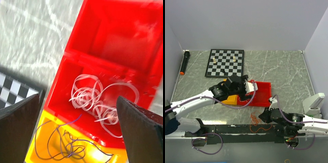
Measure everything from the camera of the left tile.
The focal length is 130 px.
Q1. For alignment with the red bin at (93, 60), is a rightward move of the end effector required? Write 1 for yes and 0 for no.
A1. 1

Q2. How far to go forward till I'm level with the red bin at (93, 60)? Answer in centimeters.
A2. 9.6cm

